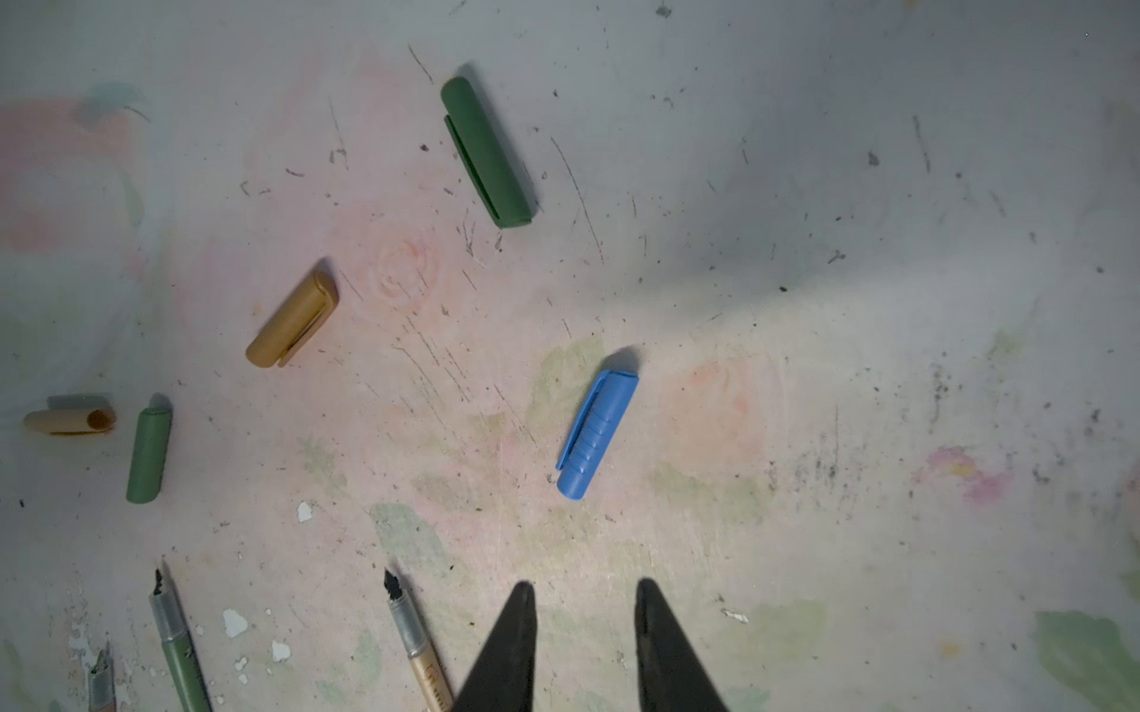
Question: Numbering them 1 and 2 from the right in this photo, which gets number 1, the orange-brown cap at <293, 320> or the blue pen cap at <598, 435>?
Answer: The blue pen cap

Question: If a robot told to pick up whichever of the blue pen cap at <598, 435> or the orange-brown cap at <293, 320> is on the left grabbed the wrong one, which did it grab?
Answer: The blue pen cap

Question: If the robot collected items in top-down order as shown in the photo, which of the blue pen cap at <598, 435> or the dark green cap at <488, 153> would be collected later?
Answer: The blue pen cap

